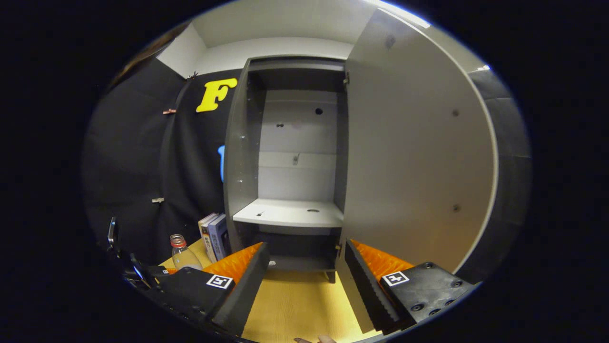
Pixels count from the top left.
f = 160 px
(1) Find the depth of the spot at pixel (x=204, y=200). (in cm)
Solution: 84.8 cm
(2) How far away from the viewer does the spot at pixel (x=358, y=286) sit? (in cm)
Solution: 8.2 cm
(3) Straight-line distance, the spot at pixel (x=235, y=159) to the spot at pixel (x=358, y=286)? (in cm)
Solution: 44.5 cm
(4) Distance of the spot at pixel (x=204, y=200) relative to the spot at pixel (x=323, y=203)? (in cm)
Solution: 79.4 cm
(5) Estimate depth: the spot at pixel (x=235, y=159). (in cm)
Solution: 41.9 cm
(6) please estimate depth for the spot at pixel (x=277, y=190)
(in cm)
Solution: 63.4 cm
